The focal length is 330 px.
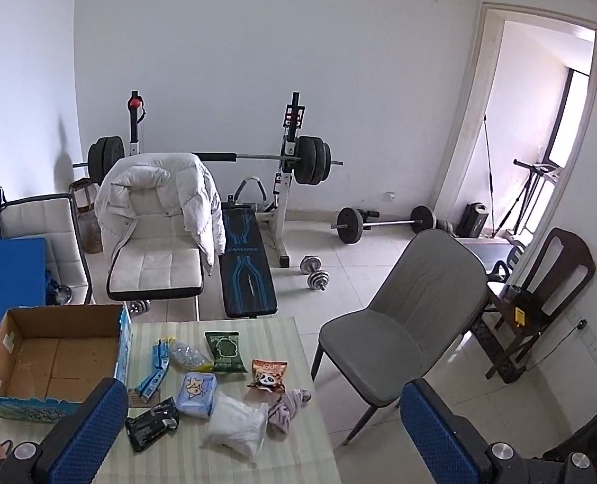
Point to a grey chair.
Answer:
(409, 309)

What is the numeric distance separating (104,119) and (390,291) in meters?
2.286

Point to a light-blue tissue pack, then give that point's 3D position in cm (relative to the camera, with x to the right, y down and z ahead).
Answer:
[196,393], at (-22.3, 33.4, 64.1)

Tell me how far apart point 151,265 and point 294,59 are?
1.814m

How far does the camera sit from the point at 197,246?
168.3cm

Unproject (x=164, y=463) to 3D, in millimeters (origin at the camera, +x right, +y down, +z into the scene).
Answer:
(-264, 444, 506)

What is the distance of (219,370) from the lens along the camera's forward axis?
2.347ft

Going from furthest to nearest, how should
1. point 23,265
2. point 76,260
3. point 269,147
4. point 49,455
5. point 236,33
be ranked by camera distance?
point 269,147, point 236,33, point 76,260, point 23,265, point 49,455

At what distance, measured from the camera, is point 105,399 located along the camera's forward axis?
3.29 inches

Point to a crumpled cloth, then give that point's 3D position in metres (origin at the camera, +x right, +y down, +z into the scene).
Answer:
[288,407], at (-0.018, 0.368, 0.664)

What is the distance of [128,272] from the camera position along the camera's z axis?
140.6 centimetres

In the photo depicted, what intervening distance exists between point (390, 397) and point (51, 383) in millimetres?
1114

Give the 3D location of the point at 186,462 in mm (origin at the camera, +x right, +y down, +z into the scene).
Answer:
(-222, 443, 522)

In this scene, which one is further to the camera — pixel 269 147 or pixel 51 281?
pixel 269 147

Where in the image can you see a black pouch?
[151,424]

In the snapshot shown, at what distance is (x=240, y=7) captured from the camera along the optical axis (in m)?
1.873

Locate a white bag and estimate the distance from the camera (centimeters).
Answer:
[237, 425], 58.8 centimeters

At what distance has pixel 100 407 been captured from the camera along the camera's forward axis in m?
0.079

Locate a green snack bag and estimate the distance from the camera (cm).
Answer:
(224, 351), 76.2 cm

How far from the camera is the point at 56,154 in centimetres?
165.4

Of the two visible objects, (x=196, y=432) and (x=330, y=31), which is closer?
(x=196, y=432)

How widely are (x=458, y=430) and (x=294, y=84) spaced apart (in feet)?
8.506

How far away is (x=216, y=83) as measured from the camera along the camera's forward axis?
7.098 ft
